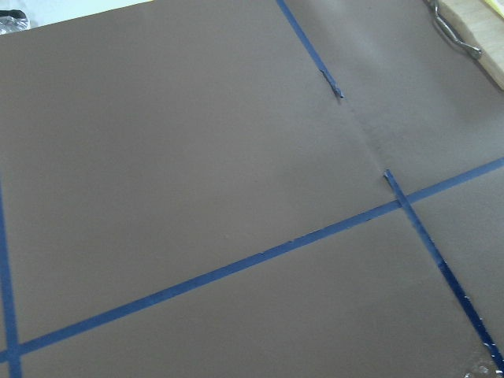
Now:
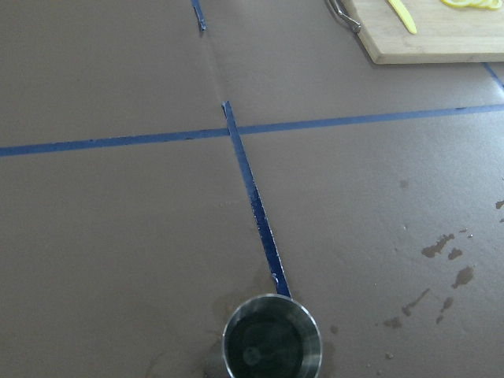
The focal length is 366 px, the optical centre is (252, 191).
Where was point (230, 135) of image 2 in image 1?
[402, 207]
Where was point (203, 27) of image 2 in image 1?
[341, 94]
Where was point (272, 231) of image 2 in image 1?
[470, 300]
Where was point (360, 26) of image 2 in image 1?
[480, 52]
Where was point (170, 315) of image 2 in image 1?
out of view
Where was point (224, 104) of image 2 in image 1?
[385, 174]
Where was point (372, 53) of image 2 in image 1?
[499, 80]
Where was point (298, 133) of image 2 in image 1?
[460, 189]
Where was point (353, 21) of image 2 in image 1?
[472, 48]
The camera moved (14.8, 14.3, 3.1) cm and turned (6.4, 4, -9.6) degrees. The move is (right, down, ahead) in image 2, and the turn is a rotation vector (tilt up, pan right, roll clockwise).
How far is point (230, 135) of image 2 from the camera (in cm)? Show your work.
Match in image 1: (402, 207)
Lens distortion: small
With the camera's turn undone = (402, 207) rotated by (-6.4, -4, 9.6) degrees = (367, 270)
Disparity in x = 367 - 230 = 137 px
Pixels from centre = 367 - 252 = 115 px
Depth = (focal length * move right - pixels from centre * move ahead) / disparity = (366 * 14.8 - 115 * 3.1) / 137 = (5416.8 - 356.5) / 137 = 5060.3 / 137 = 36.9 cm
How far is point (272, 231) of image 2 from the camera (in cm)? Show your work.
Match in image 1: (470, 300)
Lens distortion: small
With the camera's turn undone = (470, 300) rotated by (-6.4, -4, 9.6) degrees = (421, 375)
Disparity in x = 421 - 272 = 149 px
Pixels from centre = 421 - 252 = 169 px
Depth = (focal length * move right - pixels from centre * move ahead) / disparity = (366 * 14.8 - 169 * 3.1) / 149 = (5416.8 - 523.9) / 149 = 4892.9 / 149 = 32.8 cm
